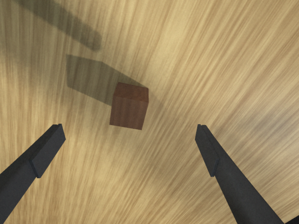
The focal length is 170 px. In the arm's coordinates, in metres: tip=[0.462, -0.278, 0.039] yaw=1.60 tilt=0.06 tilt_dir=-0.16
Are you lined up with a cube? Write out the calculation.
Cube: pixel (129, 106)
Where the gripper would land: (133, 111)
Offset right in the picture ≈ -0.004 m
Offset up in the picture ≈ 0.006 m
Picture right, in the arm's axes = (cos(yaw), sin(yaw)) = (cos(1.60), sin(1.60)) = (-0.029, 1.000)
Picture up, in the arm's axes = (-sin(yaw), cos(yaw)) = (-1.000, -0.029)
Move = offset right × picture right + offset up × picture up = -0.004 × (-0.029, 1.000) + 0.006 × (-1.000, -0.029) = (-0.006, -0.004) m
Goal = tip + move = (0.462, -0.278) + (-0.006, -0.004) = (0.456, -0.282) m
Distance to move = √((-0.006)² + (-0.004)²) = 0.007 m
Lined up (within 0.02 m)? 0.007 < 0.02, so yes
